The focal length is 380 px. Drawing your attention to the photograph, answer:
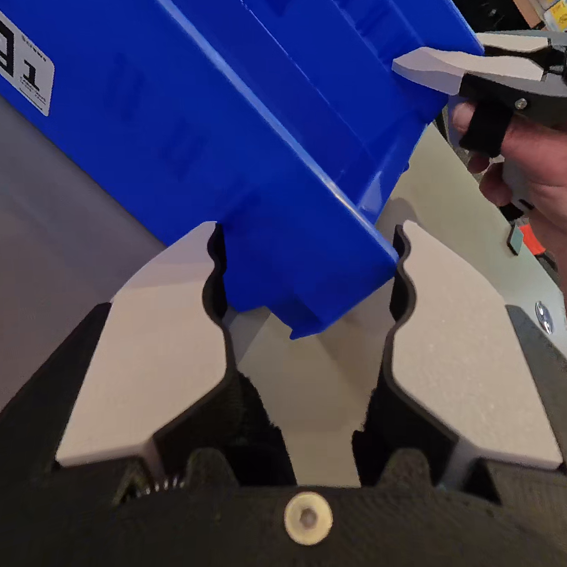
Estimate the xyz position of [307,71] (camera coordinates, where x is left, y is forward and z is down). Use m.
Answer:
(-0.018, 0.272, -0.158)

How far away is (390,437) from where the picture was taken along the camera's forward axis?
0.077 metres

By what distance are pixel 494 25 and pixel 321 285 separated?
154.0 centimetres

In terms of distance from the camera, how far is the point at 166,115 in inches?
4.61

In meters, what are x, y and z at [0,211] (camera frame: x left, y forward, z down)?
(0.104, 0.147, -0.028)

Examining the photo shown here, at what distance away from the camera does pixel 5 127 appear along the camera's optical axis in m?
0.156

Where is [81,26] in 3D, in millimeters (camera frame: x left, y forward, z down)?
(57, 108, -74)

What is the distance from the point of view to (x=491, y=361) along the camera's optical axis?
7.4 cm

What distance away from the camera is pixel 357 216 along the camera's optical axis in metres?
0.109

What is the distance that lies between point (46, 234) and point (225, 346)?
4.43 inches

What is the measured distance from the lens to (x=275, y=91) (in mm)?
254

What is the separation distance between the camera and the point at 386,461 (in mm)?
200

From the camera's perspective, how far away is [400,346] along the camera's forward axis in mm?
78

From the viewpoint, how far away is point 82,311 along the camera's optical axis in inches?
6.02
